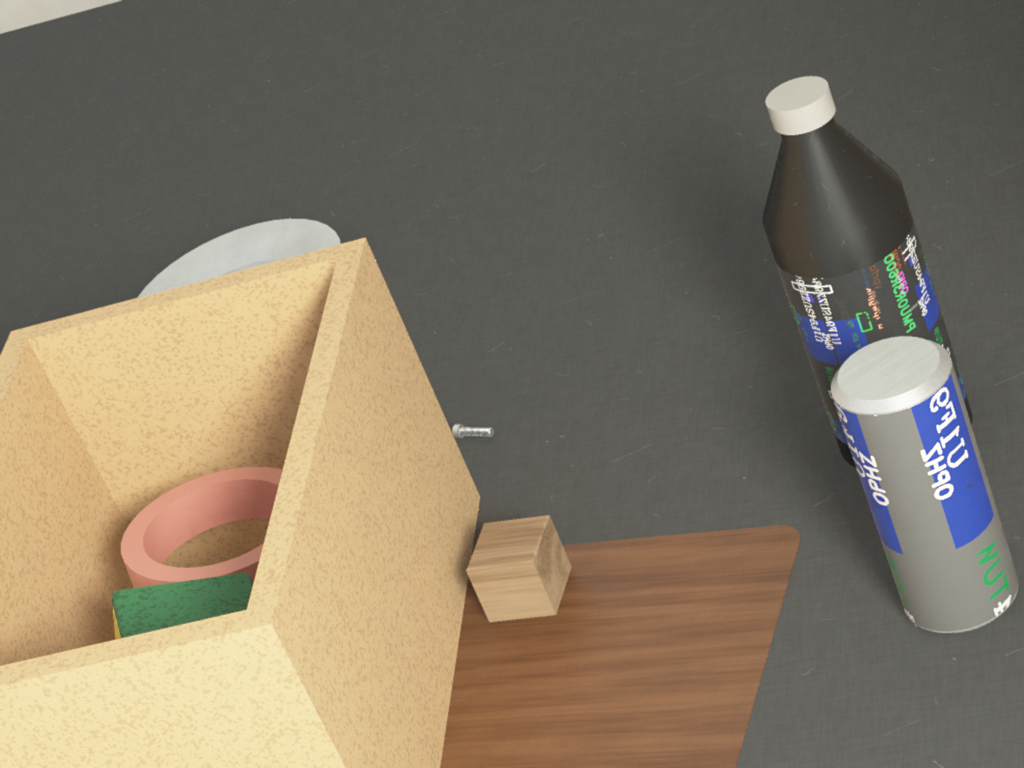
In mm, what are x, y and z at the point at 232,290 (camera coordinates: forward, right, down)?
(1276, -141, -47)

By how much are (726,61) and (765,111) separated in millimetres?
87

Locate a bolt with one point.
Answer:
[471, 431]

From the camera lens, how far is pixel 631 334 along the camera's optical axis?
1437 mm

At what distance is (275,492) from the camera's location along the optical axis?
1270 millimetres

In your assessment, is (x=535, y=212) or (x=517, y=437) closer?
(x=517, y=437)

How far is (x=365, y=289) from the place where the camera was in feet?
4.090

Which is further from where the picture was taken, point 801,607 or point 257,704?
point 801,607

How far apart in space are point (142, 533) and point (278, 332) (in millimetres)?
124

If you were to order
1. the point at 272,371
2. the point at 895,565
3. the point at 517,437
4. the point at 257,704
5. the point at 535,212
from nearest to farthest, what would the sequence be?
the point at 257,704, the point at 895,565, the point at 272,371, the point at 517,437, the point at 535,212

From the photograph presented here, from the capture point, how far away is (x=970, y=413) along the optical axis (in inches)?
49.59

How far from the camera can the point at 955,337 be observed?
1325mm

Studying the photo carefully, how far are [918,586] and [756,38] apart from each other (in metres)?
0.647

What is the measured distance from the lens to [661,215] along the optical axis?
5.038 feet

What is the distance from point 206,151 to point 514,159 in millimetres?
287

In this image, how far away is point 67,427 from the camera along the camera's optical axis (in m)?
1.324

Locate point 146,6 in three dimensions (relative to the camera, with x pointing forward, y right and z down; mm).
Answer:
(2118, -307, -317)

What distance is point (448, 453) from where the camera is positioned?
1.317 meters

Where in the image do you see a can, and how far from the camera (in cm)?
(925, 483), 108.6 cm
